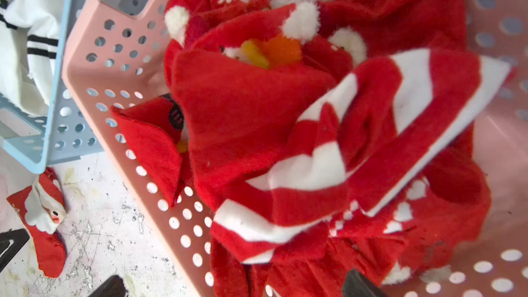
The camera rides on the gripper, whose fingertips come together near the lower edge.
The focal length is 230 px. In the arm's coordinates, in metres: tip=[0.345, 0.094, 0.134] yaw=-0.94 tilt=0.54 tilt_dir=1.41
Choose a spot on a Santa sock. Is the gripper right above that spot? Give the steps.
Santa sock: at (37, 204)
Spot straight below the gripper: (250, 258)
Offset right in the picture ~ -0.350 m
Offset up in the picture ~ -0.037 m (measured parallel to the ground, though from here the point appears above the landing spot)
Picture right, in the arm's axes = (cos(yaw), sin(yaw)) = (cos(-0.94), sin(-0.94)) = (0.590, -0.808)
Picture up, in the arm's axes = (-sin(yaw), cos(yaw)) = (0.808, 0.590)
Move = offset right * picture right + offset up * picture up = -0.350 * (0.590, -0.808) + (-0.037) * (0.808, 0.590) = (-0.236, 0.261) m
Goal = tip + move = (0.345, 0.094) + (-0.236, 0.261) = (0.109, 0.355) m
Length of the move = sqrt((-0.236)**2 + 0.261**2) = 0.352 m
Lined up (within 0.02 m)? 0.352 >= 0.02, so no
